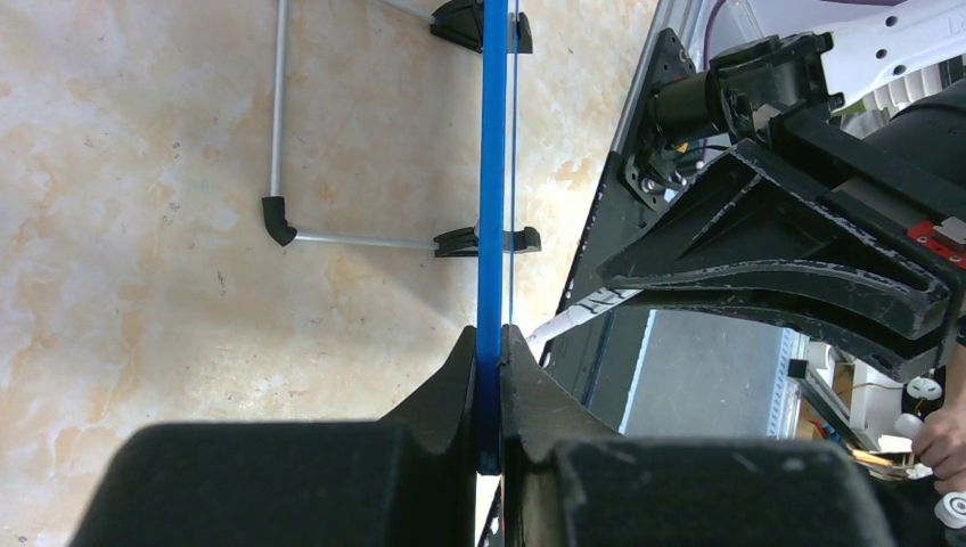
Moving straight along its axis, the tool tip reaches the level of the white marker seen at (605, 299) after 0.059 meters.
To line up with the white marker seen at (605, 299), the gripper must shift right.
